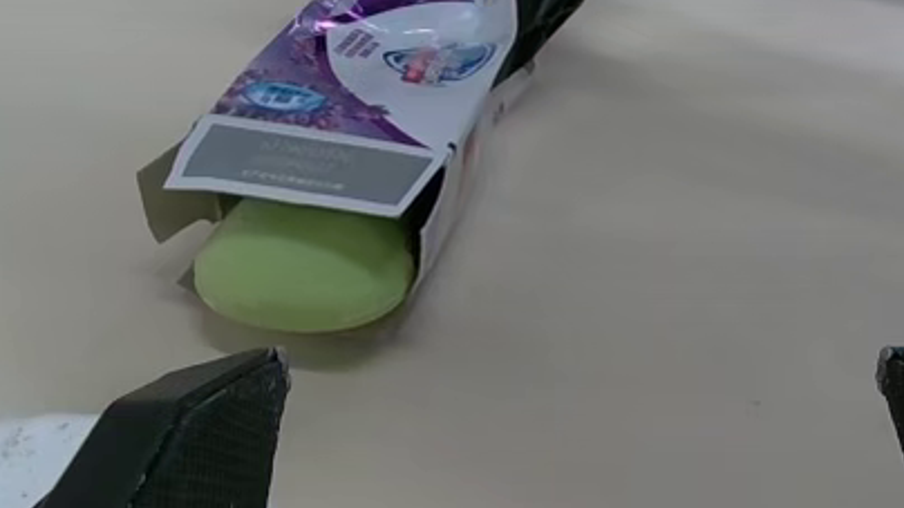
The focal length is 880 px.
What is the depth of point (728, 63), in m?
0.320
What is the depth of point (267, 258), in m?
0.200
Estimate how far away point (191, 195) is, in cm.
21.6
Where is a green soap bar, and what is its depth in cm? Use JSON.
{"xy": [278, 267], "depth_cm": 19.9}
